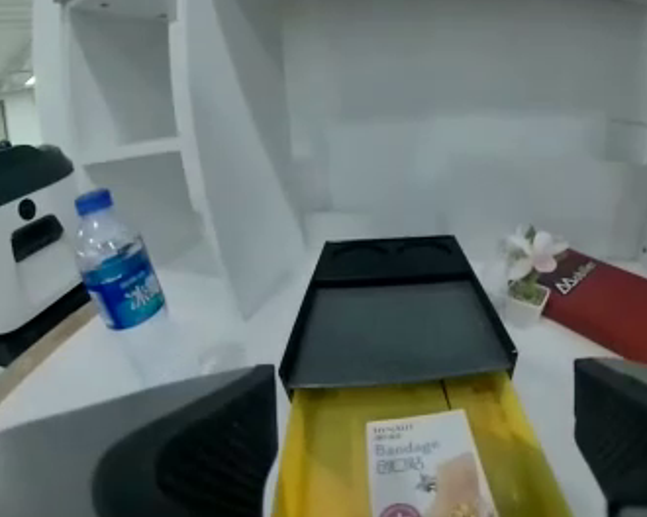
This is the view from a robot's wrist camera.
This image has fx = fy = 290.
Work out how far the spot at pixel column 395, row 271 is from the camera's viewpoint. Answer in cm. Round it. Leave out the unit.
37
Can you estimate how far the spot at pixel column 246, row 351 is from the spot at pixel column 204, row 32? Answer in cm. Round it. Leave out the unit.
38
The spot at pixel column 332, row 155 is how far from the camera? Answer in cm. Round it. Leave out the unit.
54
Which has the larger depth value, the spot at pixel column 259, row 14 or the spot at pixel column 355, row 486?
spot at pixel column 259, row 14
Depth difference? the spot at pixel column 246, row 351 vs. the spot at pixel column 563, row 439. Answer in cm. Round it. Leave out the unit.
21
Depth to the spot at pixel column 204, row 32, please. Answer in cm. Round it. Leave out the unit.
30
